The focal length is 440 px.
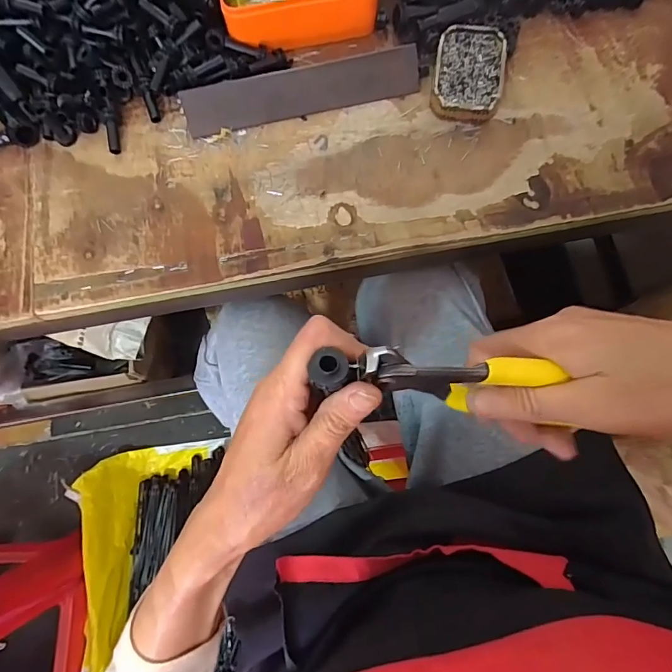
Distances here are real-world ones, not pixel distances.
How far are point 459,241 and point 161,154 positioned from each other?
284 millimetres

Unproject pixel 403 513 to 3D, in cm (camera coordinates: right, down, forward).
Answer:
(6.3, 16.8, 41.4)

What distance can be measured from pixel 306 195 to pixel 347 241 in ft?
0.192

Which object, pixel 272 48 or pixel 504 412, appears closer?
pixel 504 412

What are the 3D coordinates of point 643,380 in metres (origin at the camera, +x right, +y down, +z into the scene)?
(0.133, 0.019, 0.189)

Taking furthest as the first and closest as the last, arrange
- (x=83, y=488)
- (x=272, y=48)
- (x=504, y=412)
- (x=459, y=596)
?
(x=83, y=488) > (x=272, y=48) > (x=459, y=596) > (x=504, y=412)

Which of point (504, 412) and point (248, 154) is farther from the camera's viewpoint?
point (248, 154)

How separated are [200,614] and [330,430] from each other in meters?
0.149

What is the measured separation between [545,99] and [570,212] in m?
0.115

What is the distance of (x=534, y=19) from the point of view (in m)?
0.426

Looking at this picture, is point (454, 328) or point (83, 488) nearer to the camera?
point (454, 328)

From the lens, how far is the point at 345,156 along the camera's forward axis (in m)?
0.403

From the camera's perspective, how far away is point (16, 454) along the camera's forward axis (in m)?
1.059

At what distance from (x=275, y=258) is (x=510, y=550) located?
32.5 centimetres

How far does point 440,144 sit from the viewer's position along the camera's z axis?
40.3 cm

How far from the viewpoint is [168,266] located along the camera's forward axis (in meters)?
0.383

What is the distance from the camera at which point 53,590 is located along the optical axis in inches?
33.85

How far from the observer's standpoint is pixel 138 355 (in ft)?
2.736

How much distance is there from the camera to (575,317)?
219 mm

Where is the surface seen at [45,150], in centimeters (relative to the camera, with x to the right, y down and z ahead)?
(-27.3, -17.5, 41.2)

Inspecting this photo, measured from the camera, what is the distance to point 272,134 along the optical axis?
410mm

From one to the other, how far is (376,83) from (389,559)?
17.12 inches

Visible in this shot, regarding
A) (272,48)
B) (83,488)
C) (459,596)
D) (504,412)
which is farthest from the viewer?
(83,488)
